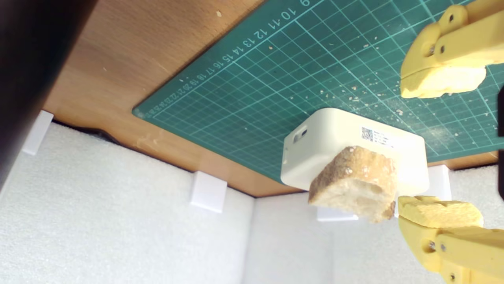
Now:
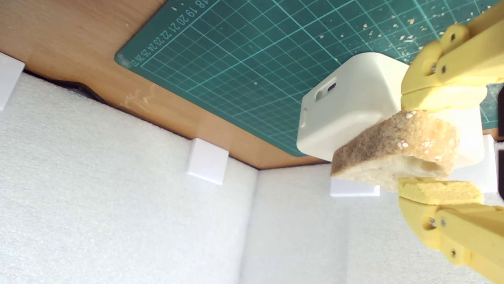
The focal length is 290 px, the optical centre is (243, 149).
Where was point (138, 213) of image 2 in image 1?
[147, 240]
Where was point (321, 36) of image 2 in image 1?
[291, 97]
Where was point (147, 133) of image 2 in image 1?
[155, 168]
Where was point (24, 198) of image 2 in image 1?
[52, 229]
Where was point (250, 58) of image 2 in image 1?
[240, 111]
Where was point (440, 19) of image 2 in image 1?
[375, 86]
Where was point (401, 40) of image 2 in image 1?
[350, 100]
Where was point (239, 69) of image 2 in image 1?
[232, 119]
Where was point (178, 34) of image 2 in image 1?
[184, 96]
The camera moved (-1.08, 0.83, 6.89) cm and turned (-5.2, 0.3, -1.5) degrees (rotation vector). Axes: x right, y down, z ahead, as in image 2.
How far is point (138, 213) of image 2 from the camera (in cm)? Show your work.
Match in image 1: (147, 240)
Lens distortion: small
With the camera's turn undone = (147, 240) rotated by (5.2, -0.3, 1.5) degrees = (146, 209)
Parallax in x = 146 − 138 = 8 px, too small to triangulate
Estimated depth ≈ 43.7 cm
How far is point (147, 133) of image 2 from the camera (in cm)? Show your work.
Match in image 1: (155, 168)
Lens distortion: small
With the camera's turn undone = (155, 168) rotated by (5.2, -0.3, 1.5) degrees = (153, 139)
Parallax in x = 153 − 147 = 6 px, too small to triangulate
Estimated depth ≈ 46.5 cm
